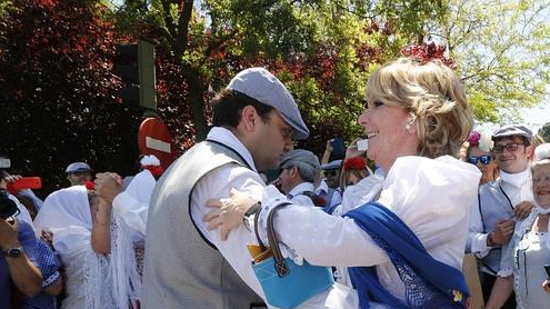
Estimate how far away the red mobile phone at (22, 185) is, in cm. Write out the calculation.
Edge pixels: (7, 187), (41, 181)
True size across the view ≈ 25.8 cm
Size in pixels = √((41 - 7)² + (187 - 181)²) = 35 px
Focal length ≈ 520 px
Distance = focal length × true size / size in pixels = 520 × 25.8 / 35 = 383.3 cm
